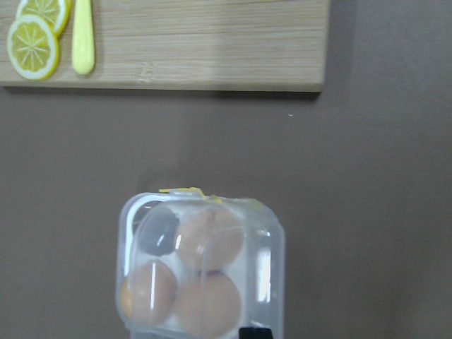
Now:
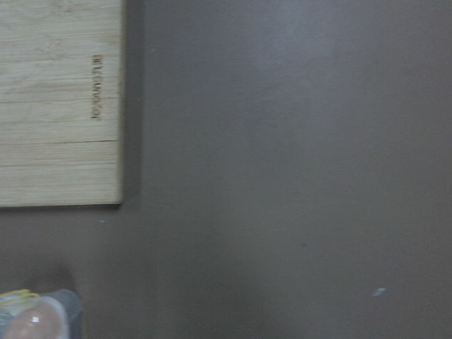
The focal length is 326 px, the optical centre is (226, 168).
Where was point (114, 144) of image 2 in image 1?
[321, 3]
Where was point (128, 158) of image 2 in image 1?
[333, 30]
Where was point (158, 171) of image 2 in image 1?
[378, 48]
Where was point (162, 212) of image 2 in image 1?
[378, 106]
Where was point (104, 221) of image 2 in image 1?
[293, 114]
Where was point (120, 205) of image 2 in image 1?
[318, 95]
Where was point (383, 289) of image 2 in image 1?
out of view
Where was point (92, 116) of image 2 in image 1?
out of view
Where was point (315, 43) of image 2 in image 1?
out of view
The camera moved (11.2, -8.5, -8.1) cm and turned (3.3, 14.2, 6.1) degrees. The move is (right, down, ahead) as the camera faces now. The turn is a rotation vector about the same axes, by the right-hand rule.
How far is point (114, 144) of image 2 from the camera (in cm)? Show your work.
Same point in image 1: (321, 3)
Lens distortion: small
Without the rotation = (321, 3) rotated by (-3.3, -14.2, -6.1) degrees = (221, 26)
Shift in y = 26 - 144 = -118 px
Pixels from centre = 26 - 168 = -142 px
Depth = (focal length * move down - pixels from centre * move ahead) / shift = (326 * (-8.5) - (-142) * (-8.1)) / (-118) = (-2771 - 1150.2) / (-118) = -3921.2 / (-118) = 33.2 cm
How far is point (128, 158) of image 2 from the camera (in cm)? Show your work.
Same point in image 1: (333, 30)
Lens distortion: small
Without the rotation = (333, 30) rotated by (-3.3, -14.2, -6.1) degrees = (234, 51)
Shift in y = 51 - 158 = -107 px
Pixels from centre = 51 - 168 = -117 px
Depth = (focal length * move down - pixels from centre * move ahead) / shift = (326 * (-8.5) - (-117) * (-8.1)) / (-107) = (-2771 - 947.7) / (-107) = -3718.7 / (-107) = 34.8 cm
